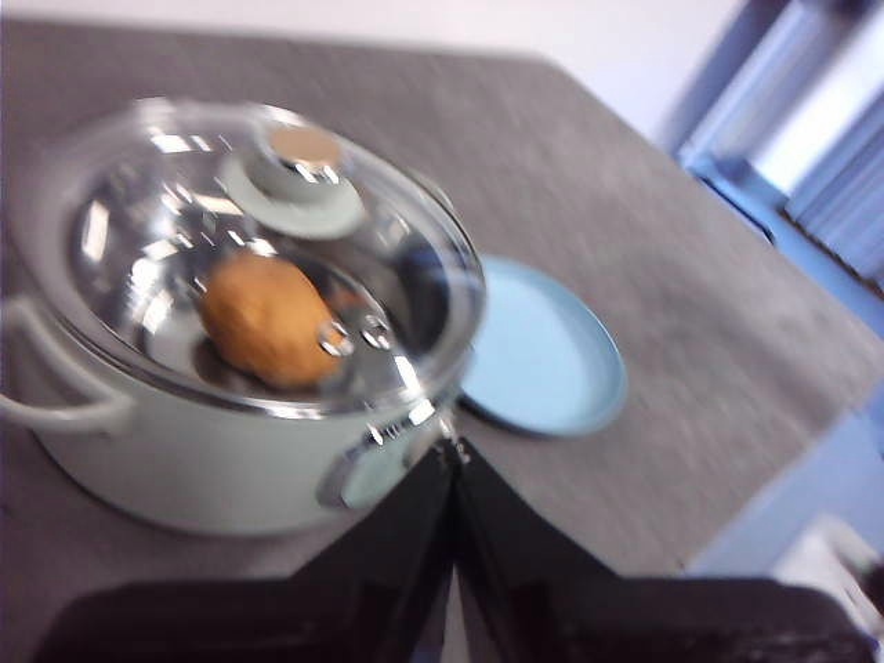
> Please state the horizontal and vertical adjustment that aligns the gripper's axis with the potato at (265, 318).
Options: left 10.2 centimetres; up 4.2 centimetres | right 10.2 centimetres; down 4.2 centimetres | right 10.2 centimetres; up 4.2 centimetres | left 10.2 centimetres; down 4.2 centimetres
left 10.2 centimetres; down 4.2 centimetres
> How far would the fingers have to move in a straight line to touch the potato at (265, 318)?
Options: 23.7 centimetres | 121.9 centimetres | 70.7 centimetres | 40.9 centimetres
23.7 centimetres
